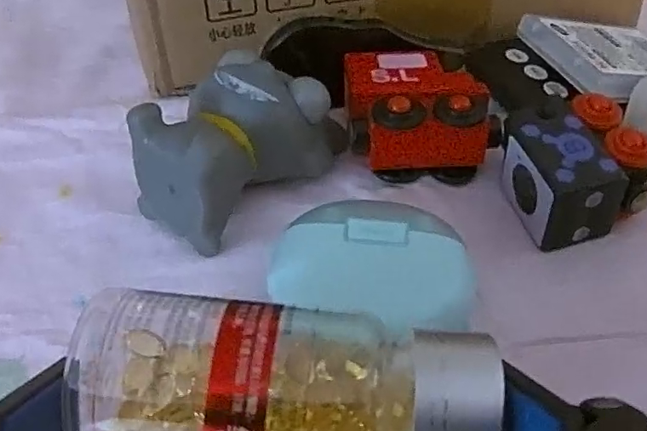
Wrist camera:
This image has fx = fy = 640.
Question: Camera-frame coordinates of the red wooden toy train engine (x right, y down, z forward), in centimetres?
Answer: (4.3, -3.2, 20.4)

